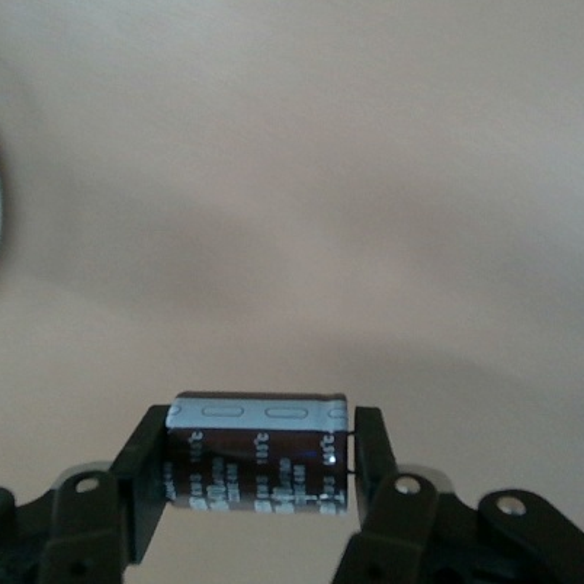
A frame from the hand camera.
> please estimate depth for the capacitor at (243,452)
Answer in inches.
About 5.5 inches.
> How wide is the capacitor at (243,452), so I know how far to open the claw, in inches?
About 1.1 inches, judging by the image.
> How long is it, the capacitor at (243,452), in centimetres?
Roughly 4.5 centimetres.
